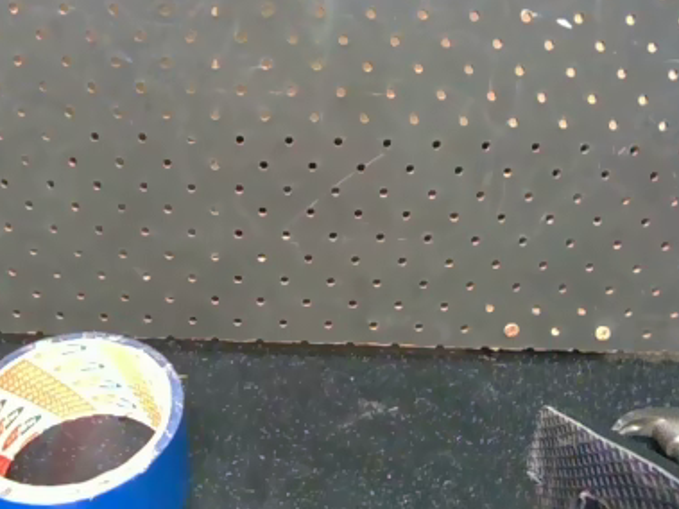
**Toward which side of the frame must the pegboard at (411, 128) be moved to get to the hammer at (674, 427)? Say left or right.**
Right

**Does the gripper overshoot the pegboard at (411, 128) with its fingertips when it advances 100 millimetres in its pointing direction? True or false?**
False

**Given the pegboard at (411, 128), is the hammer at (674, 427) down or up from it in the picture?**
Down

